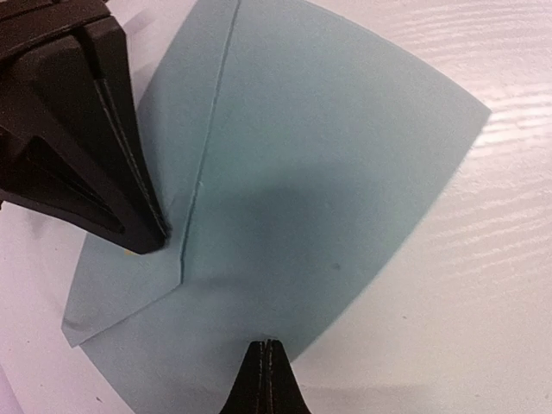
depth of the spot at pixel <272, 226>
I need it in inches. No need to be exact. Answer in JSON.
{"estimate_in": 4}
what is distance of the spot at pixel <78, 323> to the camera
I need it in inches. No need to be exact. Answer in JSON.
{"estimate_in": 6}
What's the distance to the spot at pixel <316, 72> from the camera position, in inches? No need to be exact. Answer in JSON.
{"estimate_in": 3}
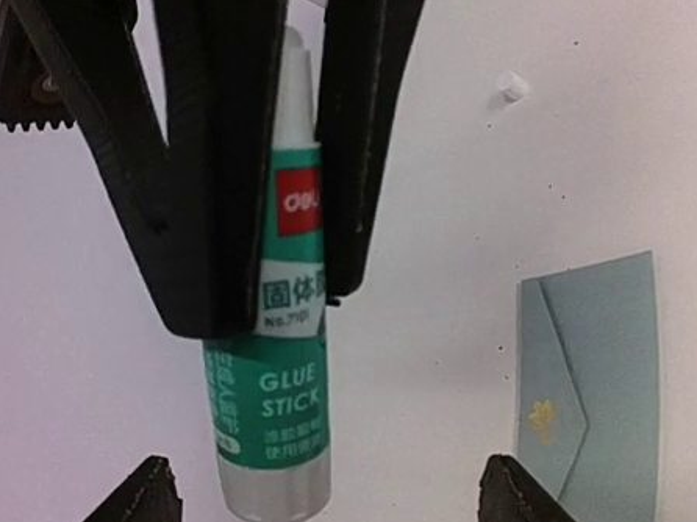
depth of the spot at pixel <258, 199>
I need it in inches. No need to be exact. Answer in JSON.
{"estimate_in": 2}
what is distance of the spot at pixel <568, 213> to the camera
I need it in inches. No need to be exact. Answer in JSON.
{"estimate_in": 15}
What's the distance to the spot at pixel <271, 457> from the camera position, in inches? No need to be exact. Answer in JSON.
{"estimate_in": 3}
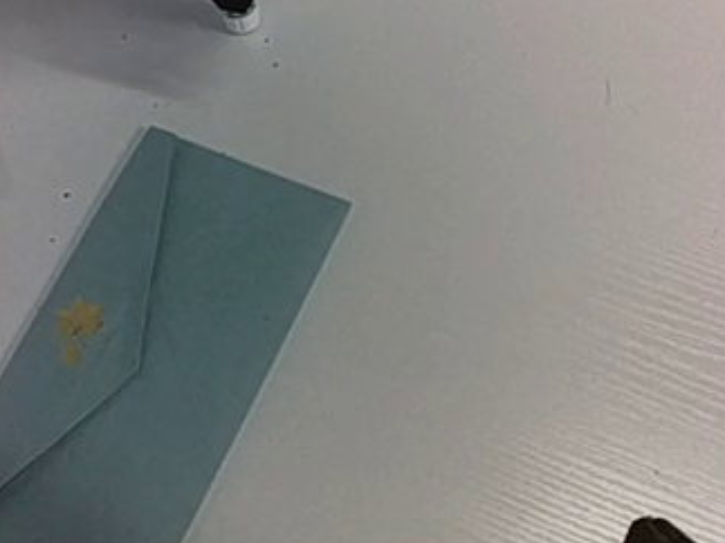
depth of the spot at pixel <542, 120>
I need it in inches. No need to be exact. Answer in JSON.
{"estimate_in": 14}
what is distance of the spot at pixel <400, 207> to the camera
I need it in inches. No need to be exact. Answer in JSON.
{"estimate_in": 14}
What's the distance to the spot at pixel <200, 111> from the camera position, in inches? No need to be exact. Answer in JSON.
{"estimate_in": 15}
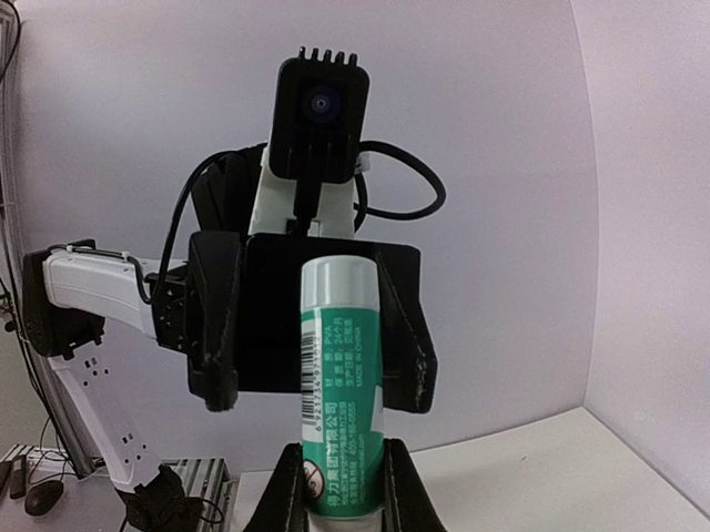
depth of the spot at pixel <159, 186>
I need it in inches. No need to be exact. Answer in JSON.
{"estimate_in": 21}
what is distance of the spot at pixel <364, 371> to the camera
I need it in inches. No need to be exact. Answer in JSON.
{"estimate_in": 3}
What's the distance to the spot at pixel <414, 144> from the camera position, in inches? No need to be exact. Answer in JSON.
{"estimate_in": 22}
